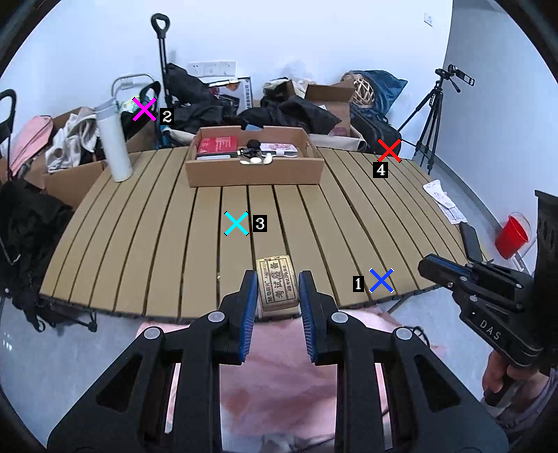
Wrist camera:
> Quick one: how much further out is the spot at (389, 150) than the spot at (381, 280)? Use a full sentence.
The camera's distance to the spot at (389, 150) is greater than its distance to the spot at (381, 280) by 22.0 inches.
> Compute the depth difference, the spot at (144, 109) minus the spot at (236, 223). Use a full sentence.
The camera's distance to the spot at (144, 109) is greater than its distance to the spot at (236, 223) by 10.4 inches.
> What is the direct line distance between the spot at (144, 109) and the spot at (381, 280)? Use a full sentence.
Going straight from the spot at (144, 109) to the spot at (381, 280) covers 38.4 inches.
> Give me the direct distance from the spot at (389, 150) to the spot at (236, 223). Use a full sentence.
The spot at (389, 150) and the spot at (236, 223) are 34.1 inches apart.
